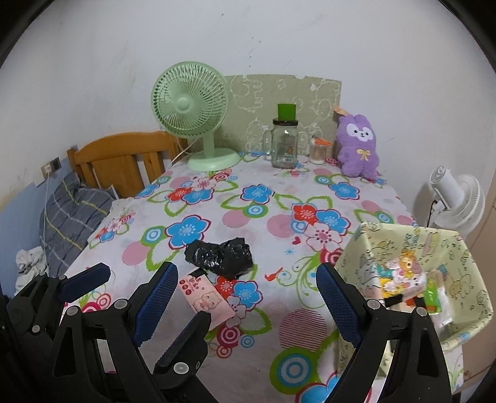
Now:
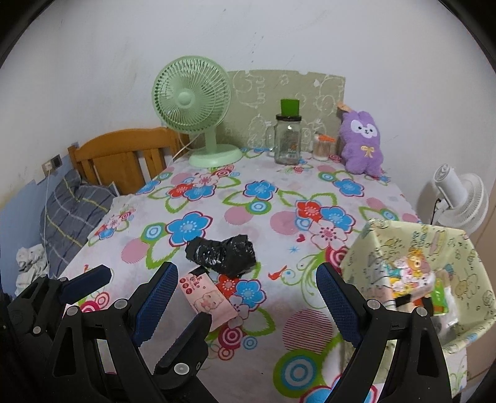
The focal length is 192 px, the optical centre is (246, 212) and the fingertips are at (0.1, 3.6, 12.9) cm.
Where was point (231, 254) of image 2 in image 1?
[228, 256]
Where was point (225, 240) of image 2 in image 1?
[223, 243]
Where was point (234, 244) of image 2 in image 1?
[232, 246]
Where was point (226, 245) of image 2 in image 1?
[223, 247]
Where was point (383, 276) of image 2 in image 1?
[373, 277]
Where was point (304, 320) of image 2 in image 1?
[300, 319]
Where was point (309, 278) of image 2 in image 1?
[304, 279]
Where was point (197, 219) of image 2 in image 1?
[195, 222]
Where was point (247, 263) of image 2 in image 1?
[244, 264]
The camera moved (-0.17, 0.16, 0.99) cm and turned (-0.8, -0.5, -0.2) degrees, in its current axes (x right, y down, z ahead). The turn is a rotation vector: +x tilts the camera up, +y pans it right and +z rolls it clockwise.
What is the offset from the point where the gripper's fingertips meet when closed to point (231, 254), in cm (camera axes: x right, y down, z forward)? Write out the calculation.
In image 1: (228, 256)
Lens distortion: small
Without the rotation = (228, 256) rotated by (0.8, 0.5, 0.2) degrees = (230, 253)
Parallax in x = 230 − 231 = -1 px, too small to triangulate
Depth ≈ 22.7 cm
Right of the camera = (x − centre x) × depth ÷ focal length = (231 − 246) × 22.7 ÷ 192 = -1.8 cm
Down from the camera = (y − centre y) × depth ÷ focal length = (254 − 212) × 22.7 ÷ 192 = 5.0 cm
Offset = (right, down, depth) − fingertips = (-1.8, 5.0, 22.7) − (0.1, 3.6, 12.9) = (-1.9, 1.4, 9.8) cm
Is that point where the fingertips would close? no
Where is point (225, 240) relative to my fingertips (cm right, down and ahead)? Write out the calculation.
In image 1: (223, 243)
Lens distortion: small
Without the rotation = (223, 243) rotated by (0.8, 0.5, 0.2) degrees = (225, 240)
Parallax in x = 225 − 225 = 0 px, too small to triangulate
Depth ≈ 24.8 cm
Right of the camera = (x − centre x) × depth ÷ focal length = (225 − 246) × 24.8 ÷ 192 = -2.7 cm
Down from the camera = (y − centre y) × depth ÷ focal length = (240 − 212) × 24.8 ÷ 192 = 3.6 cm
Offset = (right, down, depth) − fingertips = (-2.7, 3.6, 24.8) − (0.1, 3.6, 12.9) = (-2.8, 0.0, 11.9) cm
Is that point where the fingertips would close? no
